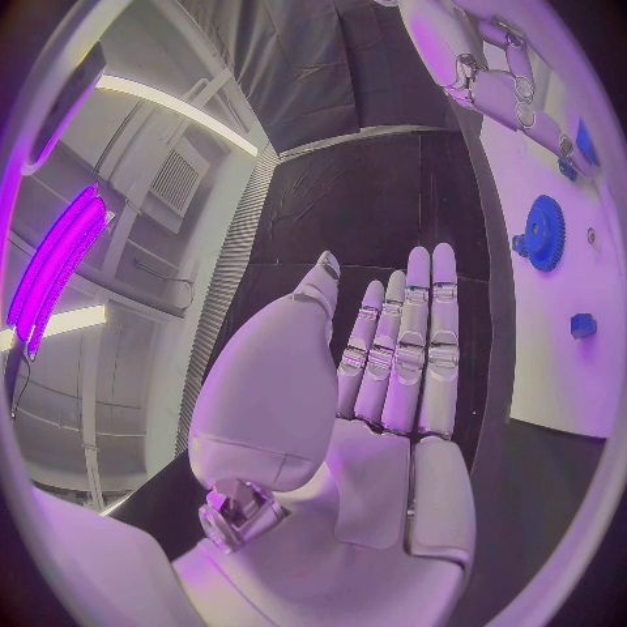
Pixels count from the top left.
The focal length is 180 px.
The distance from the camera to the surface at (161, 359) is 1.29 m.
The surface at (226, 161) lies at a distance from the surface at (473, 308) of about 2.46 m.
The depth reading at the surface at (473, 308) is 0.49 m.
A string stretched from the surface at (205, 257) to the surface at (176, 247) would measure 0.58 m.
